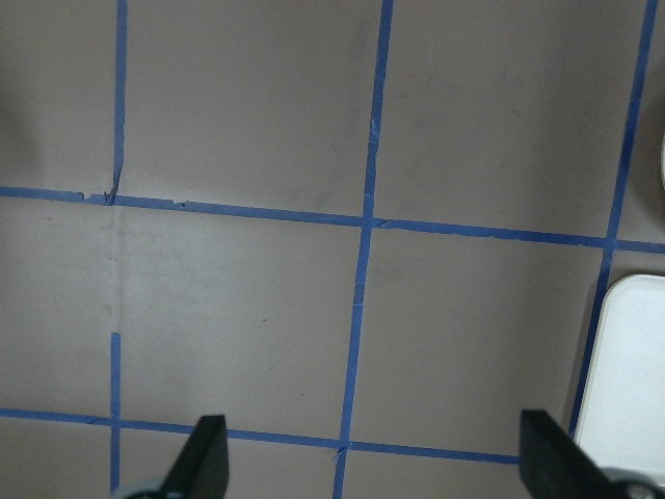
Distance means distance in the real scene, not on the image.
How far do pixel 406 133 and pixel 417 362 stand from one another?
23.1 centimetres

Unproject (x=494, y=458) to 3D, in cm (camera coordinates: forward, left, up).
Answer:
(51.6, -17.0, -22.4)

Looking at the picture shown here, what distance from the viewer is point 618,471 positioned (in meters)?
0.513

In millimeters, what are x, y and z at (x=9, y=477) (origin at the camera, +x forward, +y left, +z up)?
(535, 363, -255)

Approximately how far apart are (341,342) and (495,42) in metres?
0.323

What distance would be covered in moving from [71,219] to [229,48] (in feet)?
0.754

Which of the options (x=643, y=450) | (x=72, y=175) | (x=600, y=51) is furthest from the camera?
(x=643, y=450)

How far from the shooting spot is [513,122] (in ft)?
1.491

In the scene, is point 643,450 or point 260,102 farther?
point 643,450

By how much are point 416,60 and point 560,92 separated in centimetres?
13.8

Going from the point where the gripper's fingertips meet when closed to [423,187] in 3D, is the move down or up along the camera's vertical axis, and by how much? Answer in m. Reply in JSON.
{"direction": "up", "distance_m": 0.117}

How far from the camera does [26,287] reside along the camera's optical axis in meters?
0.495

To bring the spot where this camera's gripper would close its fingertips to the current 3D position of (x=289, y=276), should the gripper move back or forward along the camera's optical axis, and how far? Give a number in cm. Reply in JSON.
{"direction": "forward", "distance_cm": 32.6}

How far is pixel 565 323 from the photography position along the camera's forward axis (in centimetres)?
48.8

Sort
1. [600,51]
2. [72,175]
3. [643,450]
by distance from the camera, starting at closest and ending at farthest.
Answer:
[600,51] → [72,175] → [643,450]

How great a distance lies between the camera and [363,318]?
492 millimetres

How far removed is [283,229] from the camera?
0.478 meters

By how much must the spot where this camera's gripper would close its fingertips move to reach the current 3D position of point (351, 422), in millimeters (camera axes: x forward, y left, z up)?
(353, -6, -126)

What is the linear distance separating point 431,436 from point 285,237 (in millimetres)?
262

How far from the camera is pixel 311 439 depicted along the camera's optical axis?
1.698ft

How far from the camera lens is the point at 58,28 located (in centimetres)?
44.9

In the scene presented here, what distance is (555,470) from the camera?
4.76 inches

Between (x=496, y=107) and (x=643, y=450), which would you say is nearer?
(x=496, y=107)

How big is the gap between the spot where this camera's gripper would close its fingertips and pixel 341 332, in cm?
33.6

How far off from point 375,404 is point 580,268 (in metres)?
0.249

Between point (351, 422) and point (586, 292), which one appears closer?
point (586, 292)

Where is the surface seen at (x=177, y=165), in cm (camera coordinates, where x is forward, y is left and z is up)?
(46.9, 15.3, 8.1)
